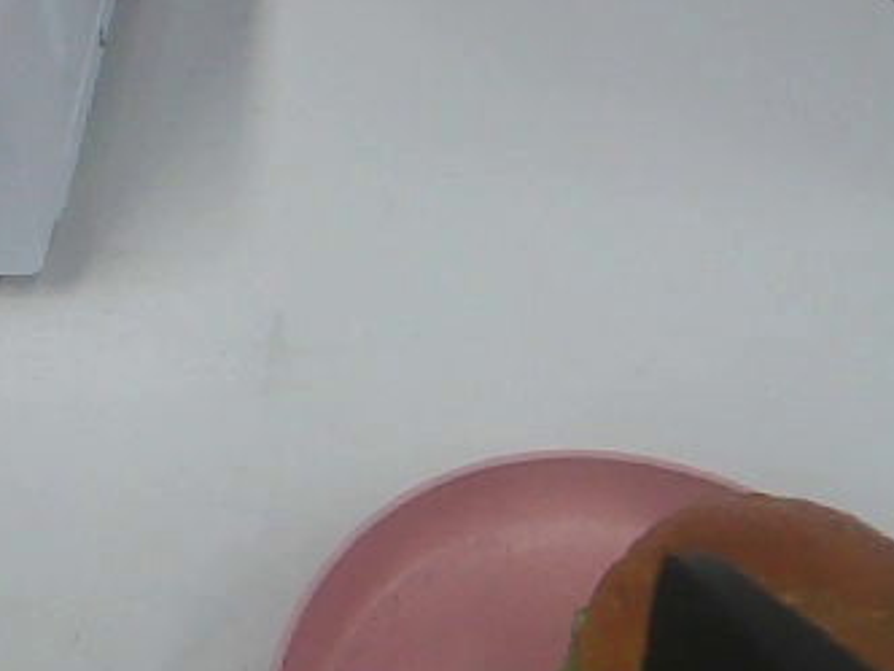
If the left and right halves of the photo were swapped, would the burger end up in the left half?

yes

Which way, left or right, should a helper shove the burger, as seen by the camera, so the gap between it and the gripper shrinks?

left

